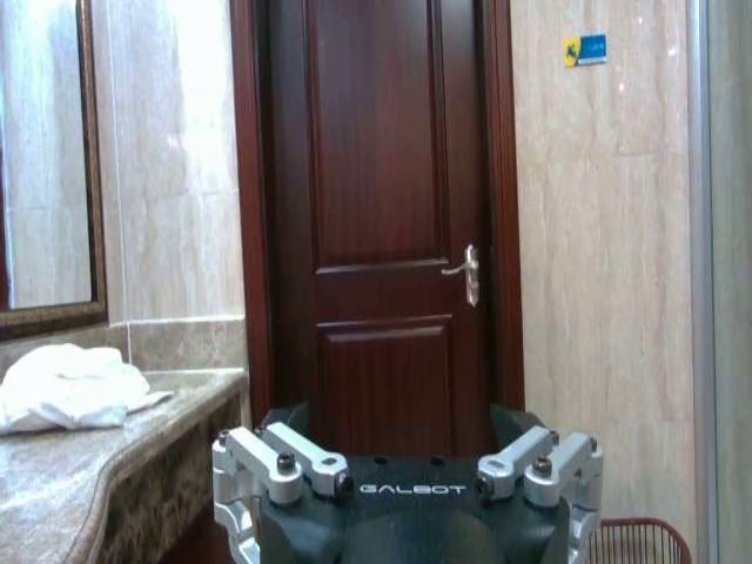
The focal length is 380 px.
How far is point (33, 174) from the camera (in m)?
1.107
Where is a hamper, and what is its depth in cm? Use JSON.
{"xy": [639, 542], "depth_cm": 106.4}
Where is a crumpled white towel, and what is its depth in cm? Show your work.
Pixel: (66, 389)
Edge pixels: (82, 348), (87, 428)
Size in pixels = √((87 - 82)² + (428 - 348)²) = 80 px
Physical size ≈ 15.0 cm
Depth = focal length · physical size / size in pixels = 380 · 15.0 / 80 = 71.2 cm
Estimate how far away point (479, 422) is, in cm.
120.4
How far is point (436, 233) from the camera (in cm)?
121.1
